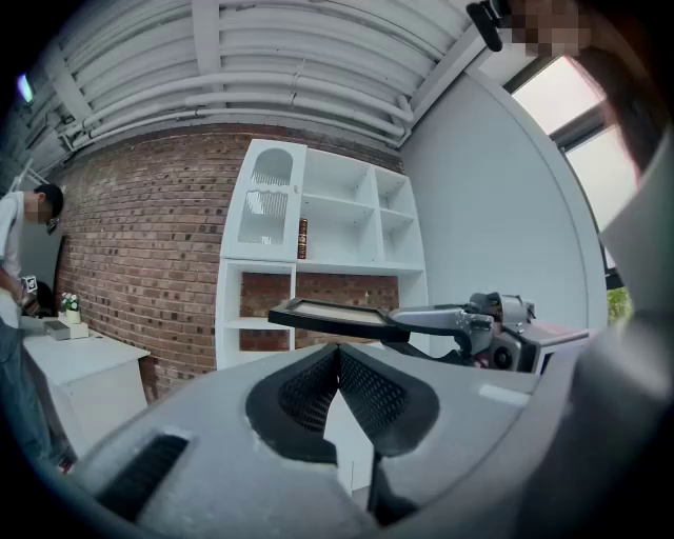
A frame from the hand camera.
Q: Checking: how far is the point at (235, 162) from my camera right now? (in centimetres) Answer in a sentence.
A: Measured from the camera, the point at (235, 162) is 91.5 cm away.
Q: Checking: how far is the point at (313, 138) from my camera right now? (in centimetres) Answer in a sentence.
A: Measured from the camera, the point at (313, 138) is 117.6 cm away.
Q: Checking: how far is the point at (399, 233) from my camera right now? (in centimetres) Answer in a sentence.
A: Measured from the camera, the point at (399, 233) is 102.8 cm away.
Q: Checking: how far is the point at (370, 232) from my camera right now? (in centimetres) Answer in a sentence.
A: Measured from the camera, the point at (370, 232) is 85.8 cm away.
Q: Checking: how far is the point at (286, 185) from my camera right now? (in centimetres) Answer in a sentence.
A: Measured from the camera, the point at (286, 185) is 66.1 cm away.
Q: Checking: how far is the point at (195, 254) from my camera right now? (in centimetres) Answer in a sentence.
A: Measured from the camera, the point at (195, 254) is 74.6 cm away.
